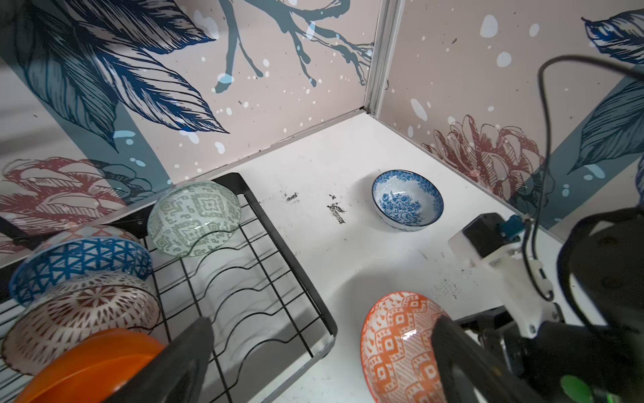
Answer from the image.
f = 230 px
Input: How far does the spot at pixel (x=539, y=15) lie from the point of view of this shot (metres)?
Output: 0.357 metres
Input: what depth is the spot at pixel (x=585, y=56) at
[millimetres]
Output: 337 millimetres
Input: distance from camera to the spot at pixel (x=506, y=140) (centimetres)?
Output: 46.5 centimetres
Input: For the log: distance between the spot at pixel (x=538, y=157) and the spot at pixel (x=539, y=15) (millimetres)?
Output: 223 millimetres
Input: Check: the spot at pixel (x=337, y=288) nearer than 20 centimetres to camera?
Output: no
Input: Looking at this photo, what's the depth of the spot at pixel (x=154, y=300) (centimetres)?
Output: 25.8 centimetres
